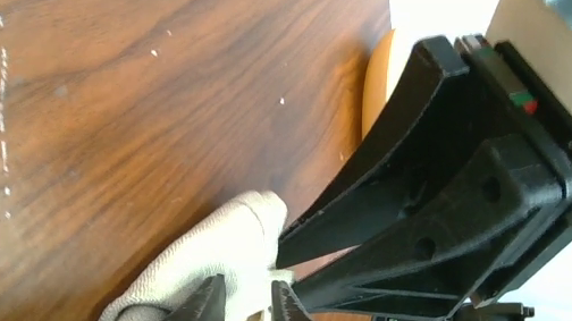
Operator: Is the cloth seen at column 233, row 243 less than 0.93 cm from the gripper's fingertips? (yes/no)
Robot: no
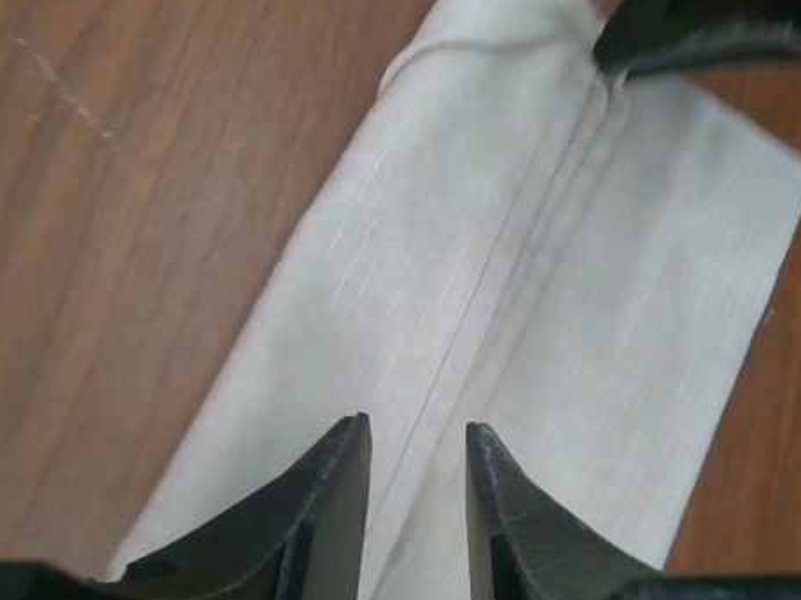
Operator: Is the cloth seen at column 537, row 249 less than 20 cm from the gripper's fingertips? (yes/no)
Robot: yes
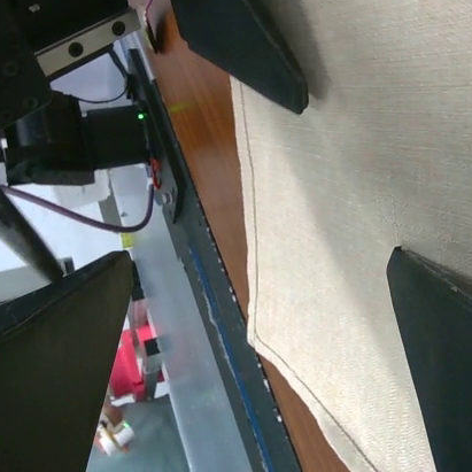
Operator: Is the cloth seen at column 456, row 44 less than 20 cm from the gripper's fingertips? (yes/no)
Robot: yes
